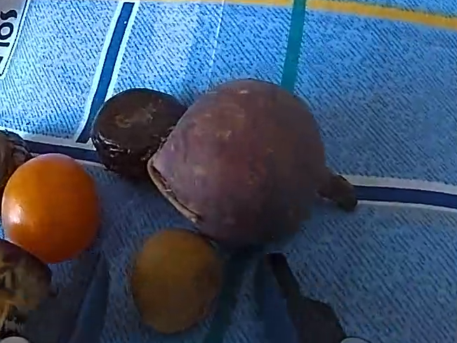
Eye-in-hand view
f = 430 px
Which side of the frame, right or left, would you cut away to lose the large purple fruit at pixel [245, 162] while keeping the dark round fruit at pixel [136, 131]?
Right

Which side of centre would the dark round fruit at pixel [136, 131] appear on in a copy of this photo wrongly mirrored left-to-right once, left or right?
Right

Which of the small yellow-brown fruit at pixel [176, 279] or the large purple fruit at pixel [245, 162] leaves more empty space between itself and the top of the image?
The small yellow-brown fruit

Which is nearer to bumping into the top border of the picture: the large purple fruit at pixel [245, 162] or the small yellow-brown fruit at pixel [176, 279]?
The large purple fruit

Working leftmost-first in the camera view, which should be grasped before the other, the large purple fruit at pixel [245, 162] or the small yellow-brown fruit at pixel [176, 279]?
The small yellow-brown fruit

